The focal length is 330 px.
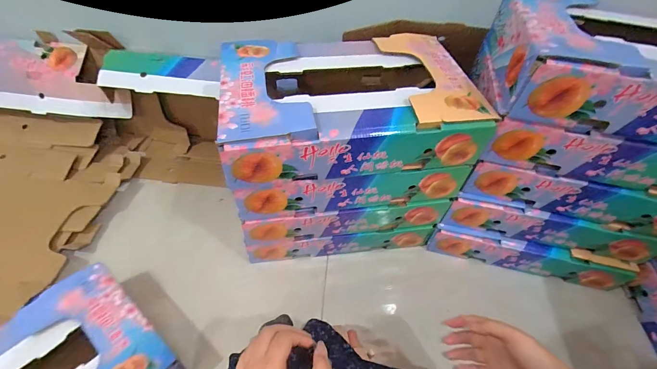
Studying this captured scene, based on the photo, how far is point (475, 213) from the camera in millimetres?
649

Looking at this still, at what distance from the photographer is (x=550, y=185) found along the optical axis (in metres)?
0.56

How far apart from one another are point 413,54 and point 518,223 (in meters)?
0.39

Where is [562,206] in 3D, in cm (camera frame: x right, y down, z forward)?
(42.6, 4.1, 59.1)

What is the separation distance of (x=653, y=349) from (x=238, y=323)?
2.641ft

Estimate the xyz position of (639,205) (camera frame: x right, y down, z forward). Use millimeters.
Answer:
(523, 36, 546)

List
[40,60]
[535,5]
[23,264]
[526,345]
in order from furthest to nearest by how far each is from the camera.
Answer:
[40,60] > [23,264] > [535,5] > [526,345]

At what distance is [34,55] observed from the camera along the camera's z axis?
77.7 centimetres

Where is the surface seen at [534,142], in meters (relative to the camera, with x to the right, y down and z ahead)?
(0.312, -0.063, 0.494)

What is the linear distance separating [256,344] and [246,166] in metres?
0.22

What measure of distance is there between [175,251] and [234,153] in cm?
40.3

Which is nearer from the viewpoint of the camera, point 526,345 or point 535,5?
point 526,345

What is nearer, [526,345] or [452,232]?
[526,345]

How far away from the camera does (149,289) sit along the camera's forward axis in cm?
64.9

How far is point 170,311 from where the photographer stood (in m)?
0.63

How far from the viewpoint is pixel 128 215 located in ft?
2.48

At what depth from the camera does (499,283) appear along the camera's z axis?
2.378ft

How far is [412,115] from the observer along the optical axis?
460 mm

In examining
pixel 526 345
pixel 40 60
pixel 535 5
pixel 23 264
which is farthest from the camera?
pixel 40 60

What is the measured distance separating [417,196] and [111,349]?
55.2 cm

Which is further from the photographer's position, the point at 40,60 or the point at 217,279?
the point at 40,60

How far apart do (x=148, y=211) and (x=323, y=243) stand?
42.2cm

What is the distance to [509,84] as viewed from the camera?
0.48 metres
